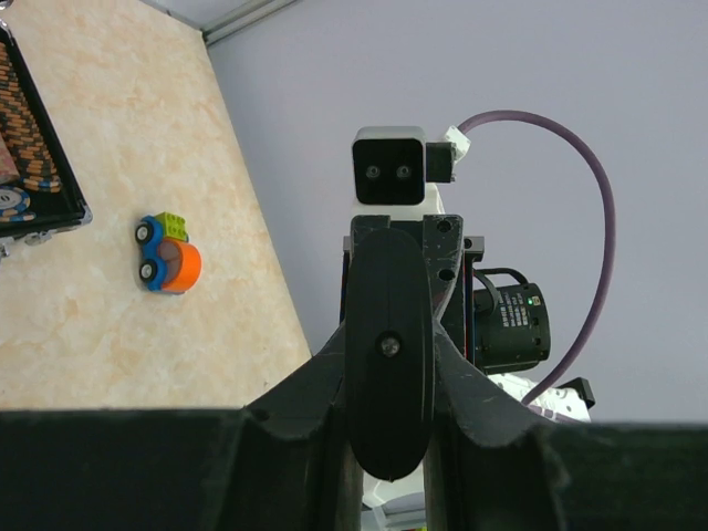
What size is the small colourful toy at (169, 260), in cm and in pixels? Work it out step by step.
True span ~ 10.1 cm
Edges: (164, 212), (173, 294)
Span in the image = sqrt((173 - 164)**2 + (294 - 212)**2) = 82 px
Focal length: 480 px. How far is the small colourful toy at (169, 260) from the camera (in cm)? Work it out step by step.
Depth = focal length * true span / span in the image = 480 * 10.1 / 82 = 59.1 cm
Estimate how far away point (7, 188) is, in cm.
41.9
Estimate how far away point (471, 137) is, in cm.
83.5
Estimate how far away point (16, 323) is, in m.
0.418
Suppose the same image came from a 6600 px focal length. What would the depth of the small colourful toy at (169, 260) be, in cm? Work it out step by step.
Depth = focal length * true span / span in the image = 6600 * 10.1 / 82 = 812.9 cm
